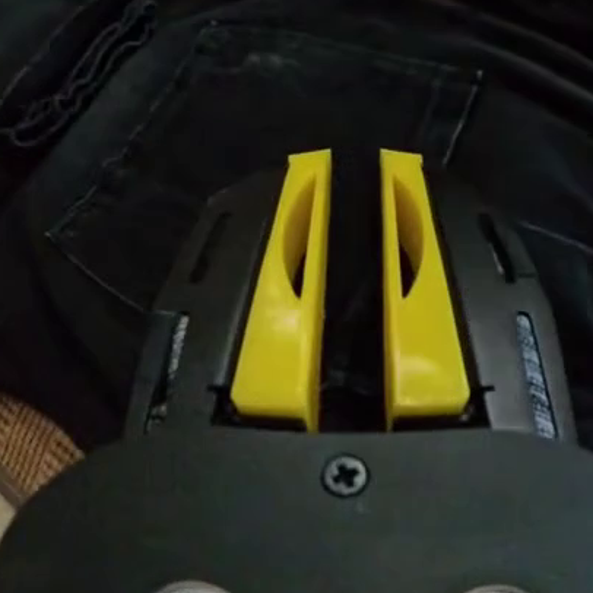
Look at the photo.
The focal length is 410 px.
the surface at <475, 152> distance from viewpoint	20.4cm
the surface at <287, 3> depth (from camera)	26.8cm
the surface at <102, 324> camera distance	22.1cm
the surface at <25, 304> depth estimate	24.4cm
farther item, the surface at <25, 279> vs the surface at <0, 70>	the surface at <0, 70>
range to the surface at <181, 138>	24.8cm
